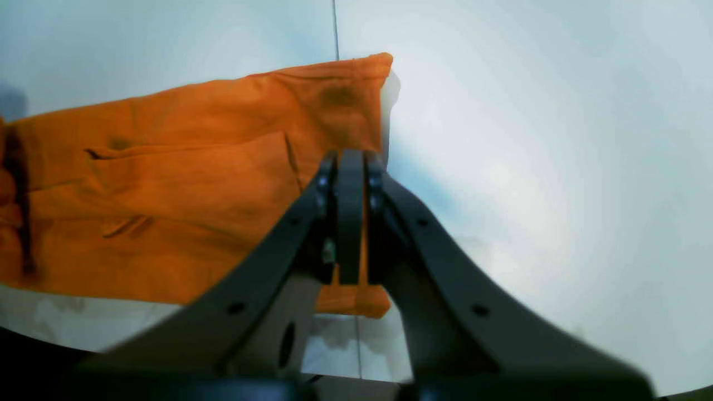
nearer to lens (point [660, 289] / point [32, 94]): point [660, 289]
camera range to point [159, 209]: 8.6 inches
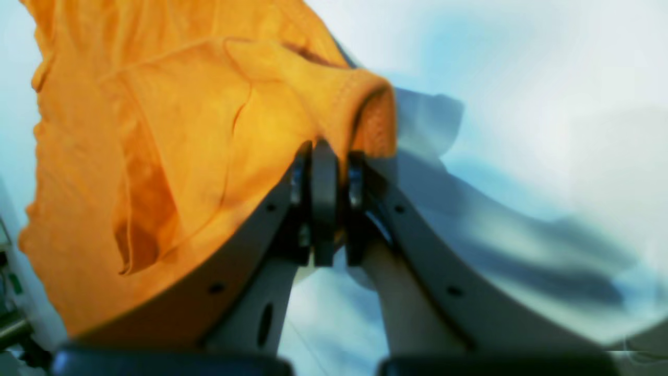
nearer to lens (point [181, 168] / point [537, 123]): point [537, 123]
camera range to point [424, 39]: 3.9 inches
